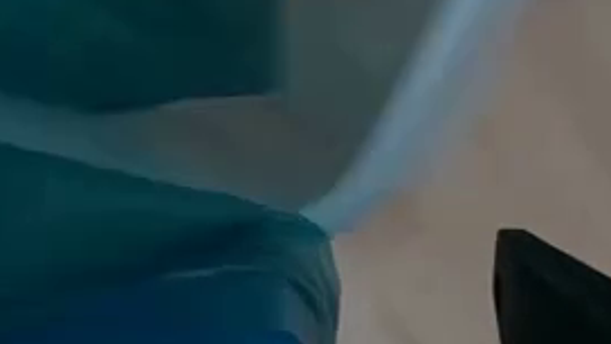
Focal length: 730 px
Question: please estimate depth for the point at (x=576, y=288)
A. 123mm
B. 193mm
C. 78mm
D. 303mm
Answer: C

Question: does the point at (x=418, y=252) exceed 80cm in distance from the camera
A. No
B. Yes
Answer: A

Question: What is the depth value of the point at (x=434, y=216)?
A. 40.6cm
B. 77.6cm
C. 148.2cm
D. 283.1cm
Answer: A

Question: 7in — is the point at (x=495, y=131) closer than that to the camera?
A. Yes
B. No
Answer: B

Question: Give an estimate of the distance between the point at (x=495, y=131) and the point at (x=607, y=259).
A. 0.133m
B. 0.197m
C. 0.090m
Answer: C

